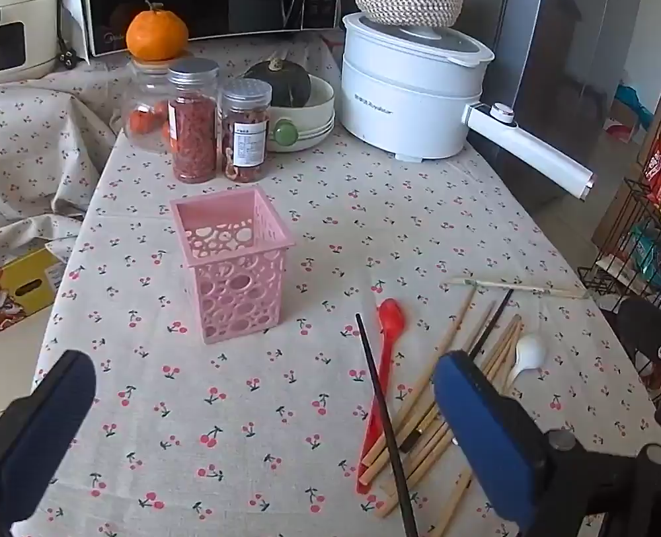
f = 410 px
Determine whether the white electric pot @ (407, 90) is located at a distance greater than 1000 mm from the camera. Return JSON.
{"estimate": false}
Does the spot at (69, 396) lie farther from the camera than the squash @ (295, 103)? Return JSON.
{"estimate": false}
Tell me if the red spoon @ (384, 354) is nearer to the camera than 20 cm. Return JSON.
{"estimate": false}
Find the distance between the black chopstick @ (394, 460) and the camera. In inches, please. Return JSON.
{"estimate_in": 10.6}
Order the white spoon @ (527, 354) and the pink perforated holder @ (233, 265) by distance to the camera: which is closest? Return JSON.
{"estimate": "pink perforated holder"}
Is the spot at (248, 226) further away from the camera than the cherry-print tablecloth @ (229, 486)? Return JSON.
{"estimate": true}
